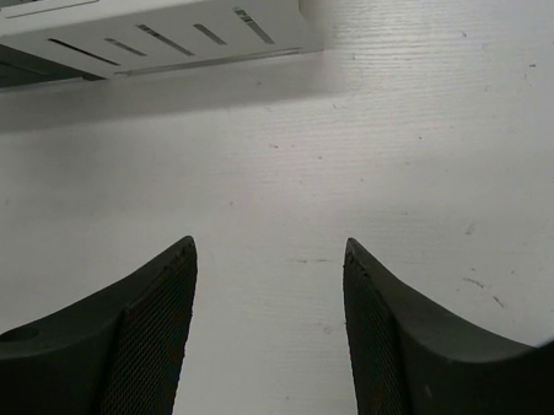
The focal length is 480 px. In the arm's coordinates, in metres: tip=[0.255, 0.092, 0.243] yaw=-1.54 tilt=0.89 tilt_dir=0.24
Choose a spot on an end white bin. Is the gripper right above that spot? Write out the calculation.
End white bin: pixel (203, 16)
Spot straight below the gripper: (355, 210)
Gap right in the image ≈ -0.076 m
Gap up in the image ≈ 0.117 m
Image right, in the arm's axes = (cos(yaw), sin(yaw)) = (cos(-1.54), sin(-1.54)) = (0.031, -1.000)
Image up, in the arm's axes = (-sin(yaw), cos(yaw)) = (1.000, 0.031)
Move = gap right × image right + gap up × image up = -0.076 × (0.031, -1.000) + 0.117 × (1.000, 0.031) = (0.115, 0.080) m
New position = tip + move = (0.255, 0.092) + (0.115, 0.080) = (0.370, 0.172) m
Length of the move = √(0.115² + 0.080²) = 0.140 m
Lined up (within 0.02 m)? 0.140 ≥ 0.02, so no
